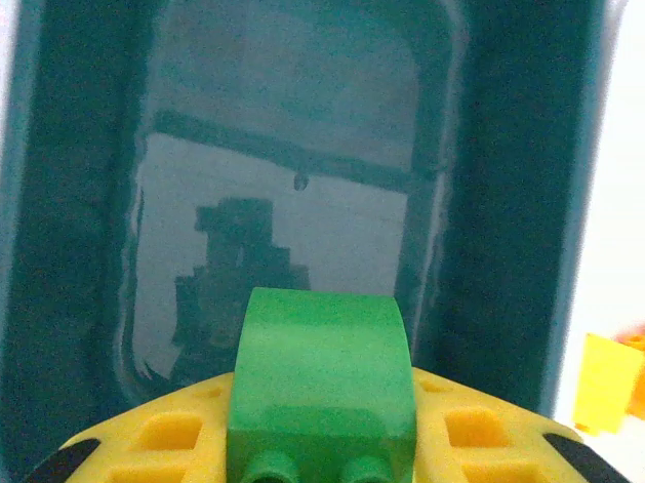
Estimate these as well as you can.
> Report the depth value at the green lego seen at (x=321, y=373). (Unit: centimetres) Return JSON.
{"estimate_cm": 7.0}
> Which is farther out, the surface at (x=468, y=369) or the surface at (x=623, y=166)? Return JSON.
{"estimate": "surface at (x=623, y=166)"}
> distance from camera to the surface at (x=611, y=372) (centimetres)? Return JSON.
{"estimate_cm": 17.5}
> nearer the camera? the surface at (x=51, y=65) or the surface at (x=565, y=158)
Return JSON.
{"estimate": "surface at (x=51, y=65)"}
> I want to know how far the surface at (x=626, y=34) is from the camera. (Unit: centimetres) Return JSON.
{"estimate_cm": 20.7}
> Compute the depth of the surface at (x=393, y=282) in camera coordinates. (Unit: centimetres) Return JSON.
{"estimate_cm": 18.7}
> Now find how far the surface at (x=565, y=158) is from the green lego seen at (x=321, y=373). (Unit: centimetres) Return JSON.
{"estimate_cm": 11.4}
